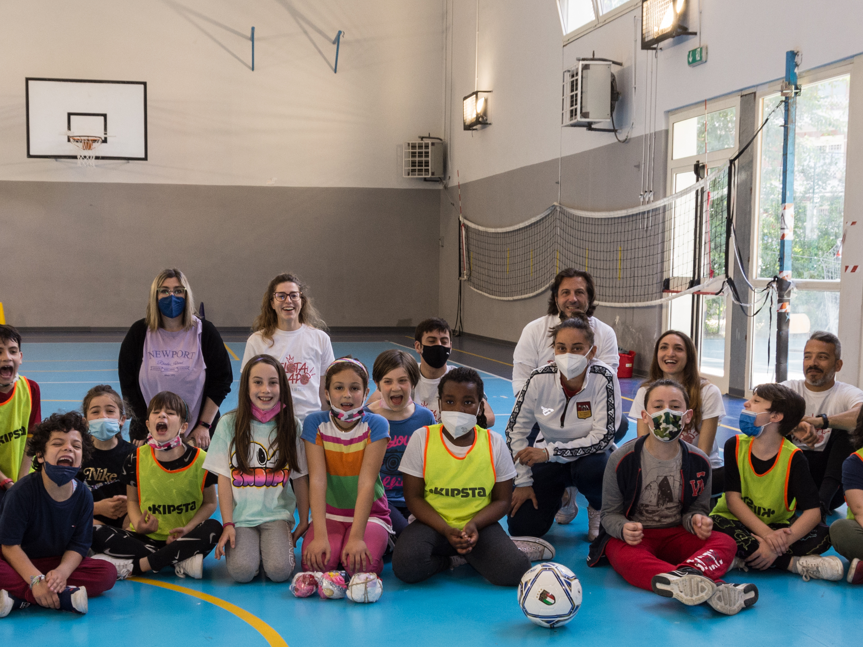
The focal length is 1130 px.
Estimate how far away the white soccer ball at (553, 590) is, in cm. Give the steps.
Endpoints: (549, 561), (549, 627)
True size ≈ 24.6 cm
Size in pixels = 627 − 561 = 66 px
Depth = focal length × true size / size in pixels = 1130 × 24.6 / 66 = 421.2 cm
